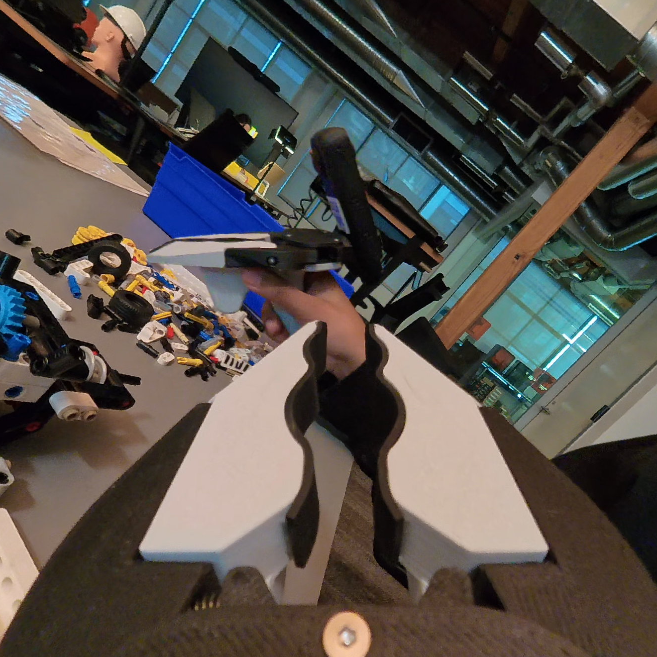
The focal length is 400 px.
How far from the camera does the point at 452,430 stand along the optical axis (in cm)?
8.4

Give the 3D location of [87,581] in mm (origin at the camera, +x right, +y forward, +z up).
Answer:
(-36, 59, -38)

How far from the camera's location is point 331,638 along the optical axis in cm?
4.7

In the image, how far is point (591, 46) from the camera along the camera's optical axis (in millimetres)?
2378

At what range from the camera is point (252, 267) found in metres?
0.336

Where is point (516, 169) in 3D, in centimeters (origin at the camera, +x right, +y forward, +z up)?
(232.4, 494.5, 188.8)

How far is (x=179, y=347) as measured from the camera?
329mm

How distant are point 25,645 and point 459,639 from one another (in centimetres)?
5.6

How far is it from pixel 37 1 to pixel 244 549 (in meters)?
2.850

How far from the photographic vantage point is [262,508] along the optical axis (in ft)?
0.225

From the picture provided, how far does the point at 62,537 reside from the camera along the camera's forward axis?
5.86 inches

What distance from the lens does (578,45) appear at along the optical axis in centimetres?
257.0

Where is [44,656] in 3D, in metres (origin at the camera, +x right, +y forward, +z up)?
(-0.036, 0.050, -0.043)

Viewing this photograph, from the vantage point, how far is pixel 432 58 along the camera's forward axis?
4.504 meters
